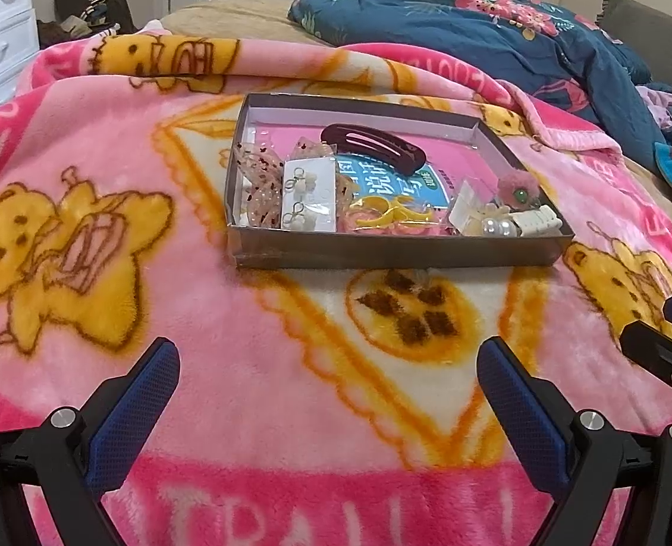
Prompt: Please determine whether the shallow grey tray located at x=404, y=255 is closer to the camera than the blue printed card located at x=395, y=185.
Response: yes

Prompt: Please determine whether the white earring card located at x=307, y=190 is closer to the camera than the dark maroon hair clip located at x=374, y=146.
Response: yes

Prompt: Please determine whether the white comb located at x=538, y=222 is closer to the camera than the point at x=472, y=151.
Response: yes

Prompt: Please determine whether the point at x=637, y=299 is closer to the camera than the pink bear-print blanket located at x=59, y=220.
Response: no

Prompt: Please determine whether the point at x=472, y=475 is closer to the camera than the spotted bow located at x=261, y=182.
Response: yes

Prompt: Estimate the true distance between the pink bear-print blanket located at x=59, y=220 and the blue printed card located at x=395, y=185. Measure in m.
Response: 0.314 m

